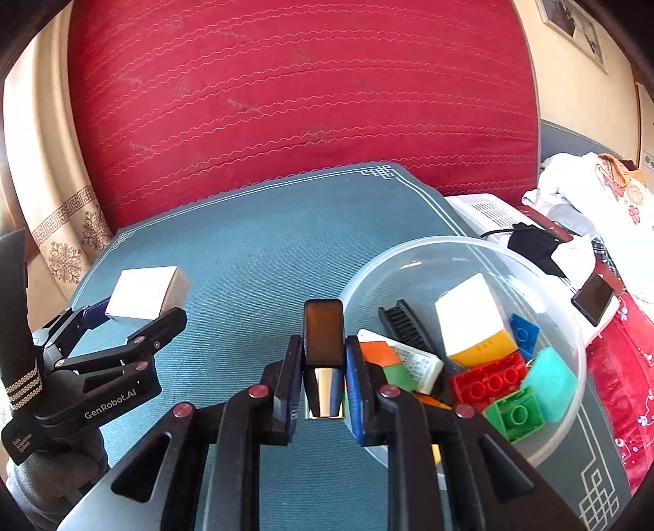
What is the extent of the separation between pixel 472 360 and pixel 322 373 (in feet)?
0.378

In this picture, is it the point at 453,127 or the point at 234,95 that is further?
the point at 453,127

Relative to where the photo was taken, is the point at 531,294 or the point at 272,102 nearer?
the point at 531,294

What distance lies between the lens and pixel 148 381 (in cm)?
9.7

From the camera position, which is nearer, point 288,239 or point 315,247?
point 315,247

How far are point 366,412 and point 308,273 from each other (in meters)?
0.225

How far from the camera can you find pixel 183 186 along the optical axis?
1.887 ft

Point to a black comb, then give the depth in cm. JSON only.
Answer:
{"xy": [405, 327], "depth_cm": 19.2}

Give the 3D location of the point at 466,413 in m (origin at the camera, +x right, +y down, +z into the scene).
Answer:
(0.045, 0.042, 0.061)

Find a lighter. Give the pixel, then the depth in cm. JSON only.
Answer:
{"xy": [324, 347], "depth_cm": 10.6}

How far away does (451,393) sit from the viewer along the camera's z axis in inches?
5.64

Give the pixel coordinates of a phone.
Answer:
(595, 298)

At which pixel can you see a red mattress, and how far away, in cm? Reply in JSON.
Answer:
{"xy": [286, 102], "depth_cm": 50.7}

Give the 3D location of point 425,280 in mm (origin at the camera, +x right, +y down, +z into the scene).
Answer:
(100, 1, 229)

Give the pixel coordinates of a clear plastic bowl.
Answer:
[409,253]

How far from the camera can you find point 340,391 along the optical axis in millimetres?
99

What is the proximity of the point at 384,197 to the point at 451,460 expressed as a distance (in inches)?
16.13

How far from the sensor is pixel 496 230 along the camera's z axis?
449 millimetres

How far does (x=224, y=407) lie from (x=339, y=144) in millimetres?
655

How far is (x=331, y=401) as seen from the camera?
0.311 feet

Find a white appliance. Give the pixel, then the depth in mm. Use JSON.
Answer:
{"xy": [487, 213], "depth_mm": 539}

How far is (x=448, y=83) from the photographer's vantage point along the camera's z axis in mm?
499

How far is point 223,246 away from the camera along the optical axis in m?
0.361
